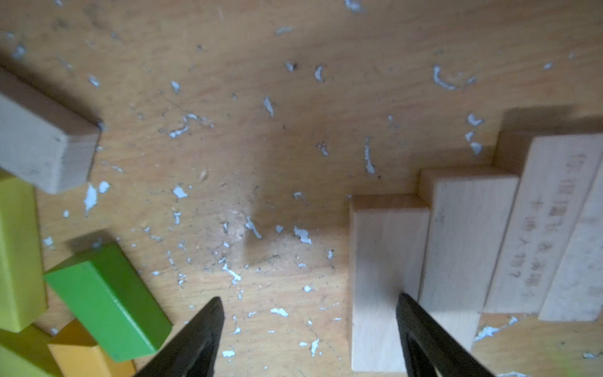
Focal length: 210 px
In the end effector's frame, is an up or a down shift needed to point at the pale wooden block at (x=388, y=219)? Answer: Up
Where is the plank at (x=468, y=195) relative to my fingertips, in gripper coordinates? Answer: Right: 6.1 centimetres, up: 5.0 centimetres, forward: 0.8 centimetres
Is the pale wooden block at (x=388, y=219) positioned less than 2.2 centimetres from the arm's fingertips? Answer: No
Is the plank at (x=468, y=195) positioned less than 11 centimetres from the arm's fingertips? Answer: Yes
